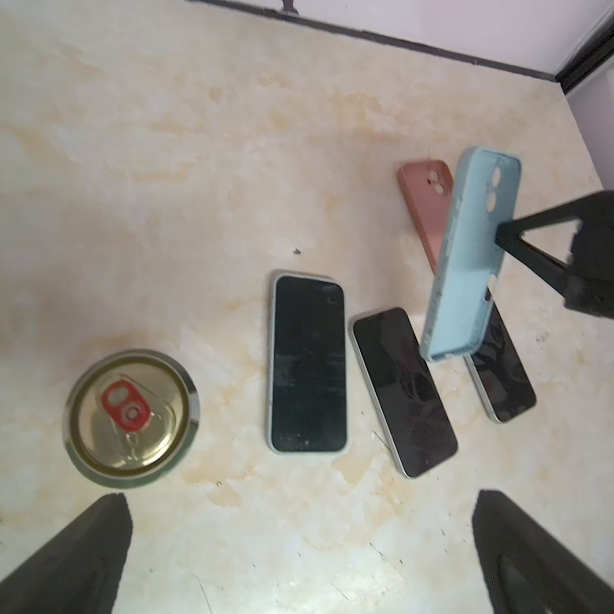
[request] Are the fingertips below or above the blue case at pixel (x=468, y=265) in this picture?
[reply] Below
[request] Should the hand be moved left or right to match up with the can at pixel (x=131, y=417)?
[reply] Left
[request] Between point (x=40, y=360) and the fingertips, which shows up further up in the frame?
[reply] Point (x=40, y=360)
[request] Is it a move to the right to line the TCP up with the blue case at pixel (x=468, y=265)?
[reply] Yes
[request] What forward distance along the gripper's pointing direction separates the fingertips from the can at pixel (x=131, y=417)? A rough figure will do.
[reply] 0.07 m
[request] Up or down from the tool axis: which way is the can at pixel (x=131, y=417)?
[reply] Down
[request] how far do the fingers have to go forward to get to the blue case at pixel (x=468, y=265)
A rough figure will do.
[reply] 0.20 m
